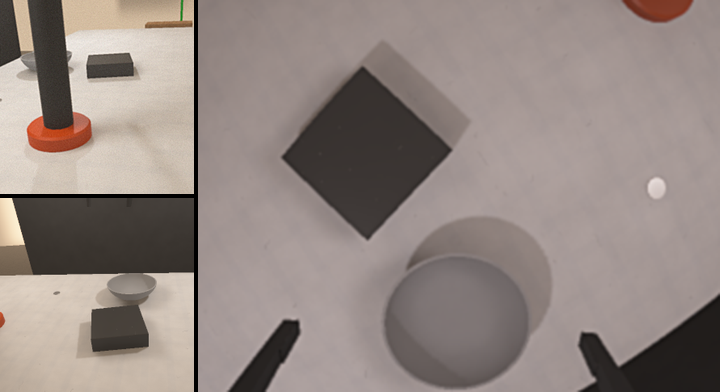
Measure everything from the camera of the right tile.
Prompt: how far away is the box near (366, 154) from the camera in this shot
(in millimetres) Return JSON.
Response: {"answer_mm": 351}

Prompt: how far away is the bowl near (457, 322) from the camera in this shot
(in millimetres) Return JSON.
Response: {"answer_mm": 399}

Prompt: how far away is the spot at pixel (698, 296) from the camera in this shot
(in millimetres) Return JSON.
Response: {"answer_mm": 413}

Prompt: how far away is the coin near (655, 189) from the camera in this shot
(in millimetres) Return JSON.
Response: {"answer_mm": 396}

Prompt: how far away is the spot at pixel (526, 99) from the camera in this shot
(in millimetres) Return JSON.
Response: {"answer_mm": 384}

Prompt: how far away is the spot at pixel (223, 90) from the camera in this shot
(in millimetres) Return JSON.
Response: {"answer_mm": 370}

